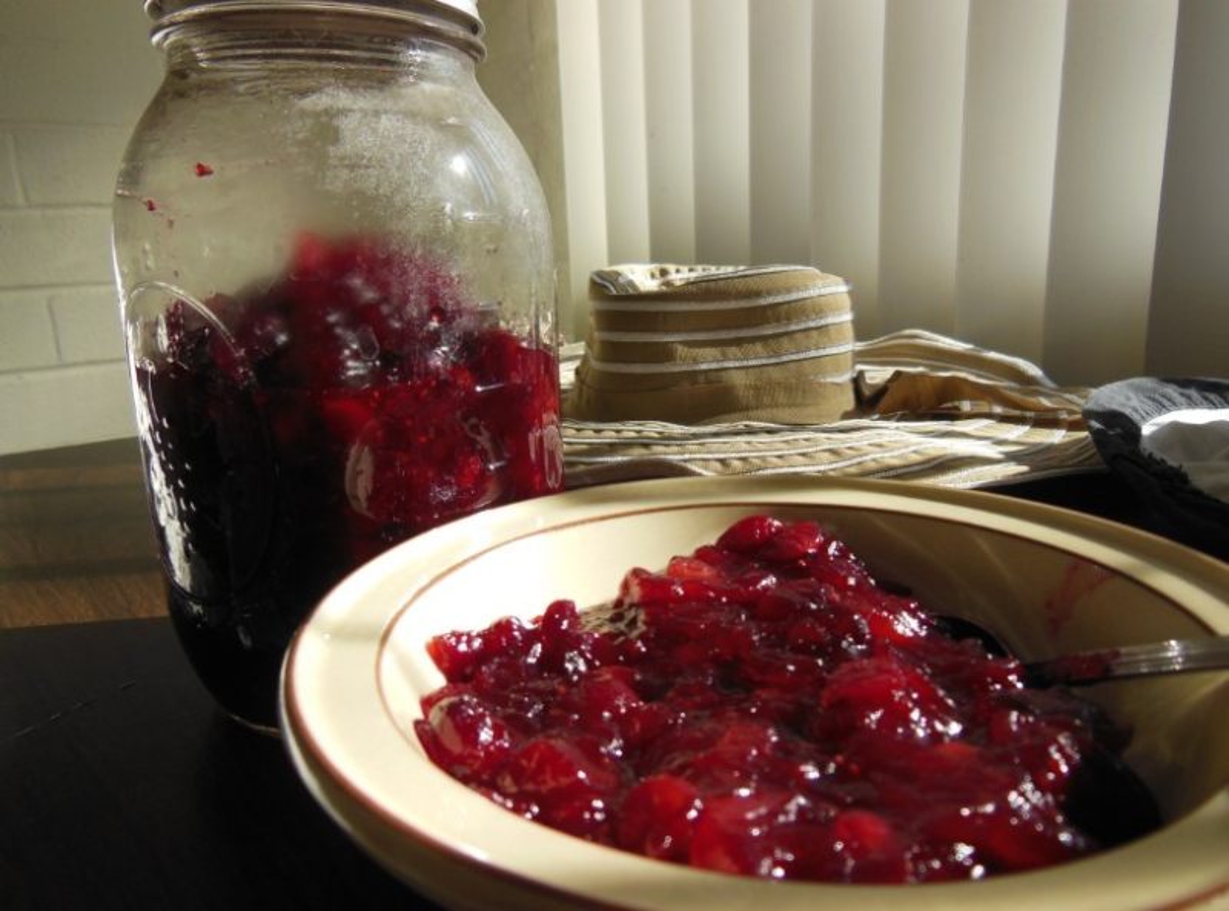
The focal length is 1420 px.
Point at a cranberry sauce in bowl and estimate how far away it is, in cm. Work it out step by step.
Position in the image: (778, 724)
Edges: (427, 693), (1146, 791)
Apparent span = √((1146 - 427)² + (791 - 693)²) = 726 px
Physical span ≈ 13.0 cm
Depth = focal length × physical span / apparent span = 1420 × 13.0 / 726 = 25.4 cm
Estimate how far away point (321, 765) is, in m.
0.227
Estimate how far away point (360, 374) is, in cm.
30.5
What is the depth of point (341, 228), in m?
0.311
